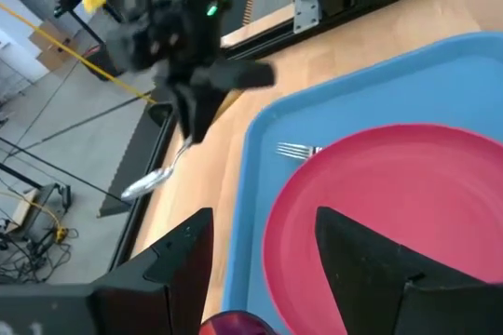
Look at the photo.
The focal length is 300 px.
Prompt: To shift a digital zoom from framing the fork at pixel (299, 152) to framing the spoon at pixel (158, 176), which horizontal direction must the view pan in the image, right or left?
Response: left

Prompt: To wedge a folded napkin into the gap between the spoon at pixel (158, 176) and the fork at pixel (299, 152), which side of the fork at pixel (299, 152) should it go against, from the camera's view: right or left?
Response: left

